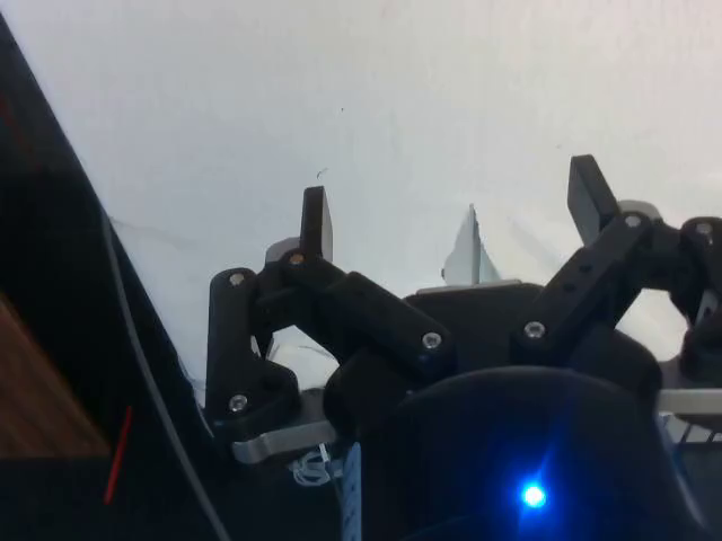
distant one of the spot at pixel (483, 72), the spot at pixel (147, 197):
the spot at pixel (147, 197)
the spot at pixel (223, 200) distance from lens:
693 mm
the spot at pixel (216, 109) distance from viewpoint:
614 mm
farther from lens, the spot at pixel (68, 414) or the spot at pixel (490, 81):
the spot at pixel (68, 414)
sensor-to-spot at pixel (175, 23) distance:
555 mm
